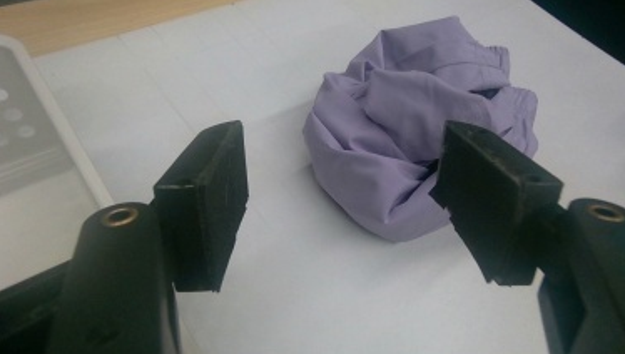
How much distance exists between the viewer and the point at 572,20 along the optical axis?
57.7 centimetres

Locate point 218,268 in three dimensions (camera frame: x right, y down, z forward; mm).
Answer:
(-22, 21, 84)

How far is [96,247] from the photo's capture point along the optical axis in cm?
6.6

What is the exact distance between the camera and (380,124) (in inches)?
9.11

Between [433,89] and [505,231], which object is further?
[433,89]

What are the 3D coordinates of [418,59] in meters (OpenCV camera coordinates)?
(0.078, -0.087, 0.263)

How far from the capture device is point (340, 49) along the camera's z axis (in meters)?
0.375

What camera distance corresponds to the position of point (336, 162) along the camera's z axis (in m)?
0.236

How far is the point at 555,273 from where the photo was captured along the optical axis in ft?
0.236

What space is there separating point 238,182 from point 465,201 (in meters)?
0.062

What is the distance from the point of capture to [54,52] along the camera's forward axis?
0.307 m

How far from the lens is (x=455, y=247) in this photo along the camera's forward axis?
275mm

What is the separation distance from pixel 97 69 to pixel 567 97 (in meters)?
0.484

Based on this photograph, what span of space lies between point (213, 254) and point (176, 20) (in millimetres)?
339

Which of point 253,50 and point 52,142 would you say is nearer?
point 52,142

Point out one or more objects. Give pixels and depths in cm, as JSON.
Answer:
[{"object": "cloth", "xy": [421, 151], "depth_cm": 23.5}]

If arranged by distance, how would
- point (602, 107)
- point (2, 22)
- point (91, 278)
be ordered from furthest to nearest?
1. point (602, 107)
2. point (2, 22)
3. point (91, 278)

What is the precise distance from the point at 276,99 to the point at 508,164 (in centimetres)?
26.1
